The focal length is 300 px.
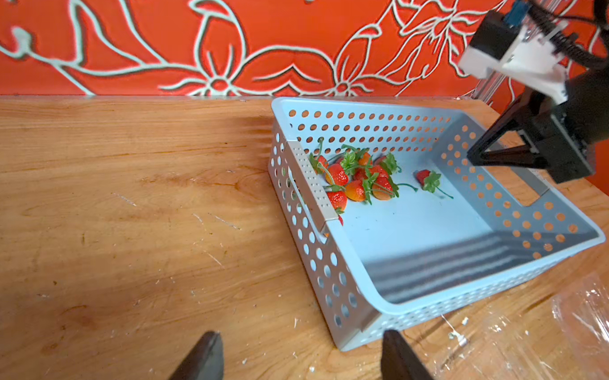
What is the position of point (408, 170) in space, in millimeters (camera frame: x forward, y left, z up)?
(420, -145, 26)

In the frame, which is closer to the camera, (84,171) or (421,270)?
(84,171)

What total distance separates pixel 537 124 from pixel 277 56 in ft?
1.09

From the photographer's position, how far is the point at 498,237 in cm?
38.1

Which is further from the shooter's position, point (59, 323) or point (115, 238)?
point (115, 238)

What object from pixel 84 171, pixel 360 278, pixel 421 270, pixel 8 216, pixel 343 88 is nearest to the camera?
pixel 360 278

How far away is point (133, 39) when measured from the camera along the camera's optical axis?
0.34m

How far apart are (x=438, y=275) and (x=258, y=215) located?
0.19m

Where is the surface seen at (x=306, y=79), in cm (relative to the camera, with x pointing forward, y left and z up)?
(49.5, -0.4, 17.4)

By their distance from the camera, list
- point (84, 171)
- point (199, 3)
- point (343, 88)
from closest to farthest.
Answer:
1. point (84, 171)
2. point (199, 3)
3. point (343, 88)

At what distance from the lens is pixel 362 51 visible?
512mm

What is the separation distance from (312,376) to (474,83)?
76.4 cm

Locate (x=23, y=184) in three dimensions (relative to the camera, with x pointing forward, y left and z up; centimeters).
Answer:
(24.5, 23.4, 0.5)

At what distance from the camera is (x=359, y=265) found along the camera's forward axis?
0.19 metres

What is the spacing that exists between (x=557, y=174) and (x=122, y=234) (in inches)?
15.22

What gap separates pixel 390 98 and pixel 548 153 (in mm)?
372

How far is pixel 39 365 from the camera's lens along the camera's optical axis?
176mm

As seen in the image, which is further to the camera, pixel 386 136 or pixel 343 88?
pixel 343 88

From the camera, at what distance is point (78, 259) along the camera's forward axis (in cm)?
22.0

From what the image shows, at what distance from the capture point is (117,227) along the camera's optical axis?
0.801 ft

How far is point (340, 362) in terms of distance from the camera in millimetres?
227

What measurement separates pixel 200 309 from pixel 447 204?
32.2cm

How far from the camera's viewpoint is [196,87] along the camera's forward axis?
415 millimetres
